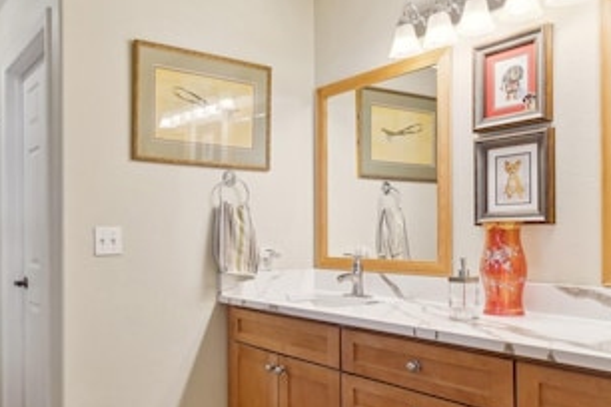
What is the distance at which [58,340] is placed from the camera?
201cm

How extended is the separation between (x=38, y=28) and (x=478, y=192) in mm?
1870

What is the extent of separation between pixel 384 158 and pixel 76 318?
146cm

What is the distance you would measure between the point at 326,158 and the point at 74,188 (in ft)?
4.03

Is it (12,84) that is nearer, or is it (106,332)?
(106,332)

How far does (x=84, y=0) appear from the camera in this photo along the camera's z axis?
2115 mm

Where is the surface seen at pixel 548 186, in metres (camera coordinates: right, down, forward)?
(0.76, -0.05, 1.99)

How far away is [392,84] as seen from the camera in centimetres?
255

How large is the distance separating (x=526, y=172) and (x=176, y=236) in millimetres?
1317

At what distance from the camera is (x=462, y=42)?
2.29 m

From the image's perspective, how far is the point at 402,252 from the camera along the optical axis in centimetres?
245

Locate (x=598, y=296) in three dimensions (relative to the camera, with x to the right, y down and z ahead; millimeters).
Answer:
(865, 290, 1878)

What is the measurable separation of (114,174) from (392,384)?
1.28 m

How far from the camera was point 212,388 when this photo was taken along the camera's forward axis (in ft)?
7.94

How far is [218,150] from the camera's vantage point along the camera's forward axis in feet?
8.12

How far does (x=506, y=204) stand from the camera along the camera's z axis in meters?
2.10

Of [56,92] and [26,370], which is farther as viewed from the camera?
[26,370]

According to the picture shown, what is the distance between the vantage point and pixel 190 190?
93.6 inches

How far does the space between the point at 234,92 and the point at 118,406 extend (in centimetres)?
144

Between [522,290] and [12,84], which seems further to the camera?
[12,84]

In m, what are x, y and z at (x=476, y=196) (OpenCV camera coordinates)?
(0.60, -0.02, 2.19)

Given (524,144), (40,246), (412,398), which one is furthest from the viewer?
(40,246)

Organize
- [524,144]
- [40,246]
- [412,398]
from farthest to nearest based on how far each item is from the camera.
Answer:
[40,246] → [524,144] → [412,398]
